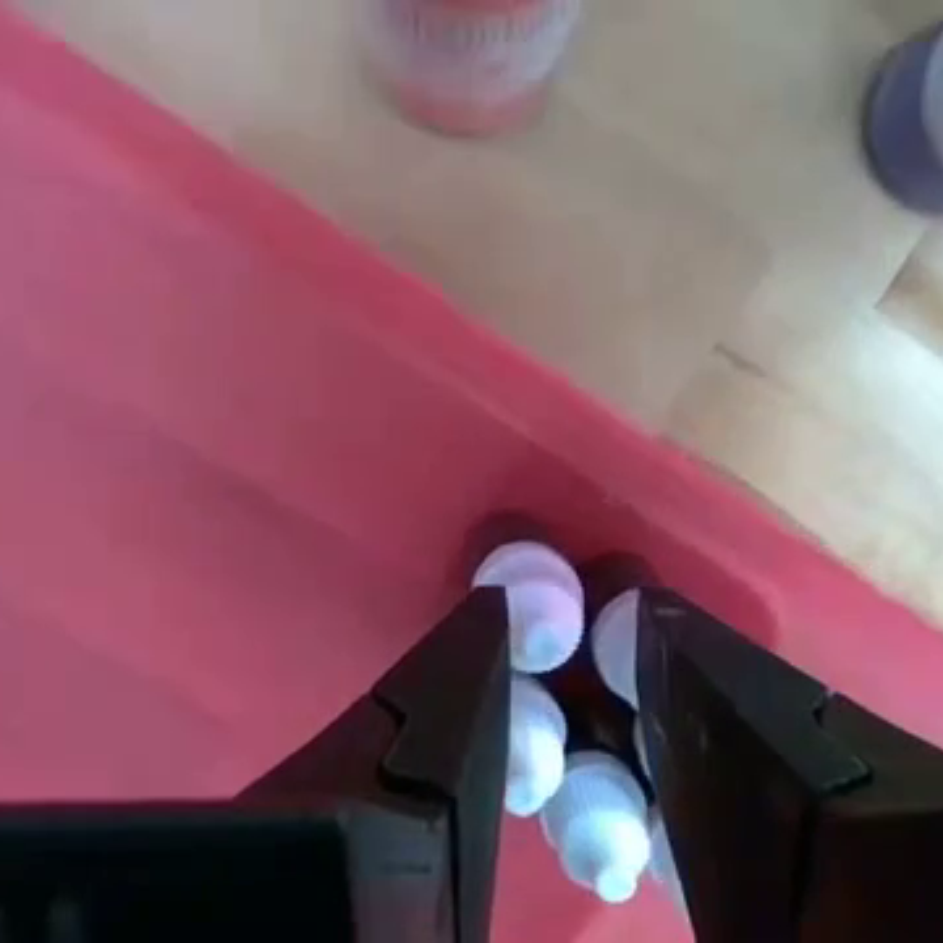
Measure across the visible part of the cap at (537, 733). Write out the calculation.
Actual size ≈ 1.9 cm
Opposite edges: (534, 816), (539, 685)
Apparent size = sqrt((539 - 534)^2 + (816 - 685)^2) = 131 px
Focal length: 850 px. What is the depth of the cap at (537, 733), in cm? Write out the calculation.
Distance from the camera = focal length * actual size / apparent size = 850 * 1.9 / 131 = 12.3 cm
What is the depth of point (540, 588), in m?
0.126
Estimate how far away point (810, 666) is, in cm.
17.3
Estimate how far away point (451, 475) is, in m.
0.161
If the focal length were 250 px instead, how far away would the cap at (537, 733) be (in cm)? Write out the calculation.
Distance from the camera = focal length * actual size / apparent size = 250 * 1.9 / 131 = 3.6 cm
